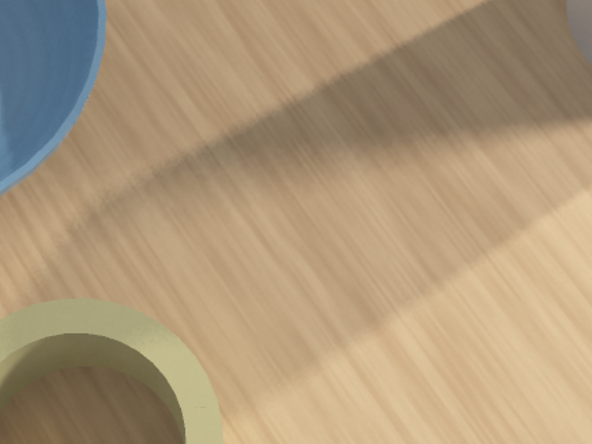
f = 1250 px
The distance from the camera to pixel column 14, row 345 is 42.8 cm.
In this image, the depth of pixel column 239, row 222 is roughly 50.2 cm.
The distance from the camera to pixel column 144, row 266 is 49.2 cm.
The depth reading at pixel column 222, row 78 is 52.4 cm.
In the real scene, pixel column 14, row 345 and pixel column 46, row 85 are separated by 12.3 cm, point to point.
